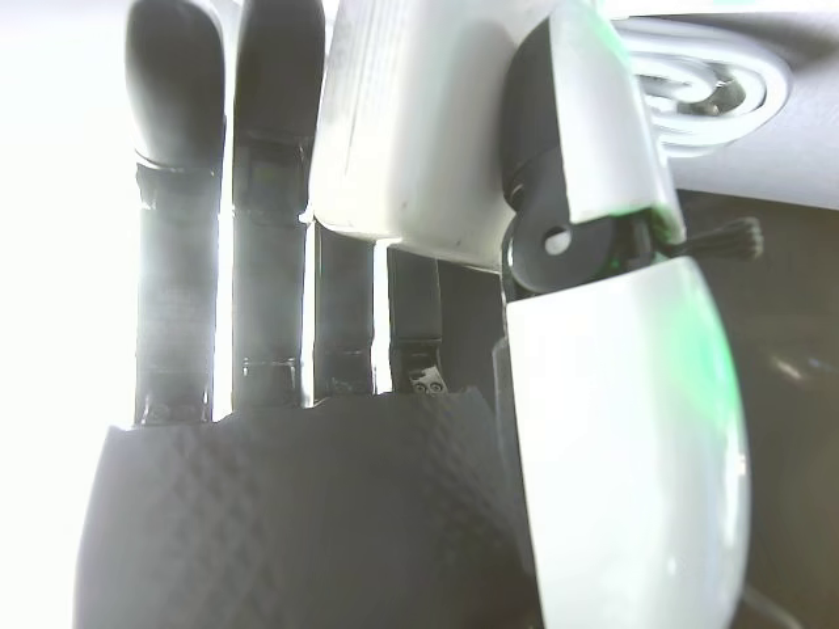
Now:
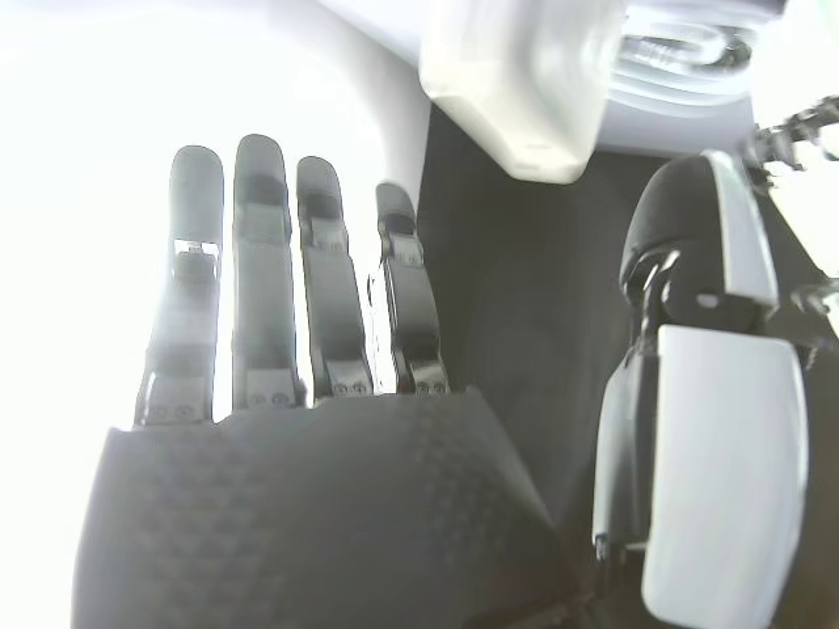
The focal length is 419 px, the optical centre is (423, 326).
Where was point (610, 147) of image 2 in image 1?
hidden
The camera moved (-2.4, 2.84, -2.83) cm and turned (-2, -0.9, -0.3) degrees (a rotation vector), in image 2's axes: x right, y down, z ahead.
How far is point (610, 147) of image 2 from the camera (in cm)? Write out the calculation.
In image 1: hidden, so can't triangulate
Depth ≈ 56.5 cm
